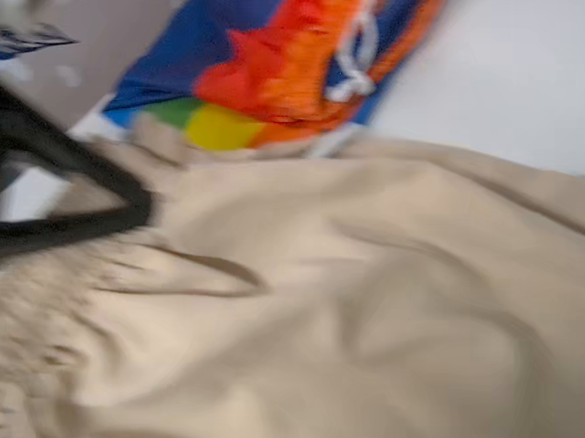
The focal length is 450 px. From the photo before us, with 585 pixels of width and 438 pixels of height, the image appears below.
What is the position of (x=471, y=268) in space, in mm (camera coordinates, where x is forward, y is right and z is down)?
(241, 92, 25)

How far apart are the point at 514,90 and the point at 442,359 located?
0.663 feet

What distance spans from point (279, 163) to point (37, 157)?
13.8 cm

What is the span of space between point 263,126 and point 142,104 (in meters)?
0.14

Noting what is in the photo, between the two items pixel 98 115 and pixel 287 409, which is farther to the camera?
pixel 98 115

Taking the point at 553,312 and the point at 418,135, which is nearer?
the point at 553,312

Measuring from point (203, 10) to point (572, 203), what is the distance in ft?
1.18

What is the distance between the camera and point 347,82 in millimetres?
333

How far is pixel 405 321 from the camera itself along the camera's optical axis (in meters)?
0.23

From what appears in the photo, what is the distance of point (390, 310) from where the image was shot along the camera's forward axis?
231mm

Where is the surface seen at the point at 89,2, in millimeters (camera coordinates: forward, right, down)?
(511, -231, -226)

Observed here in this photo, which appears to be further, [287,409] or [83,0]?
[83,0]

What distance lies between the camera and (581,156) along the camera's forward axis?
0.943ft

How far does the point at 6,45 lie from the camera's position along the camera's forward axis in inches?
18.36

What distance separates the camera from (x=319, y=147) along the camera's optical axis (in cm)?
31.7

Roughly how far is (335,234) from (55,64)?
42.5 centimetres

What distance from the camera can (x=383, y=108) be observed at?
0.36 m

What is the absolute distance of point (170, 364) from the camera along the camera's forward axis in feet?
0.74

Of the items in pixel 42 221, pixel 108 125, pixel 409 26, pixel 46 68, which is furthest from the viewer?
pixel 46 68

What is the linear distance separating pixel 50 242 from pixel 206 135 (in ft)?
0.67

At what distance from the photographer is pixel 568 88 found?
320 millimetres

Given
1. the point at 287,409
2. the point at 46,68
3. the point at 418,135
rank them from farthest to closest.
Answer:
the point at 46,68 → the point at 418,135 → the point at 287,409

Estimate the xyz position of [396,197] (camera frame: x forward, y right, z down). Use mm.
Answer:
(263, 58, -10)
